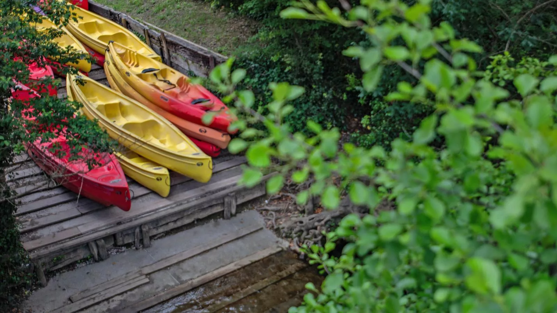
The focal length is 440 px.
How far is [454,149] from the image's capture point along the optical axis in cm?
132

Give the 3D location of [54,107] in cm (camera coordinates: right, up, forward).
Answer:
(-258, 56, 511)

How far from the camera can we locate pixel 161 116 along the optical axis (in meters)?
8.18

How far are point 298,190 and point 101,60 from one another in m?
5.72

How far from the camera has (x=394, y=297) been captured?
1819 millimetres

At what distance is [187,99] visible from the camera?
28.1ft

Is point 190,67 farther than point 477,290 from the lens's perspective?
Yes

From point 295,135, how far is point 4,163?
5.09 metres

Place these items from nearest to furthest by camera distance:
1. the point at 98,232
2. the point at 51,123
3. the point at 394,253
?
the point at 394,253 → the point at 51,123 → the point at 98,232

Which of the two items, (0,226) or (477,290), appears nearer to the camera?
(477,290)

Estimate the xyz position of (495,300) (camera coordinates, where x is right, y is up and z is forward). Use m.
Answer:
(0.58, -0.39, 1.19)

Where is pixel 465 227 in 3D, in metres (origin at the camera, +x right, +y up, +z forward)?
(0.68, -0.26, 1.60)

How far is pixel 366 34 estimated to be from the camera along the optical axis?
733 centimetres

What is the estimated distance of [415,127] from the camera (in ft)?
22.8

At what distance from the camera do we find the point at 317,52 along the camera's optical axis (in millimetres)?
8539

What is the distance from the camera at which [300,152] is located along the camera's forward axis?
140 centimetres

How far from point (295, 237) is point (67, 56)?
4.32 metres

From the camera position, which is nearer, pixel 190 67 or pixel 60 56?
pixel 60 56

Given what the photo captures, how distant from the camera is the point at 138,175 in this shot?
741cm

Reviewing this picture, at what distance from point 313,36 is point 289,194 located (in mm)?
3046

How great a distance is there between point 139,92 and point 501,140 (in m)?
8.42

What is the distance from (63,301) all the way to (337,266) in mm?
5094

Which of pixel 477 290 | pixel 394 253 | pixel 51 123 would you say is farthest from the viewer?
pixel 51 123
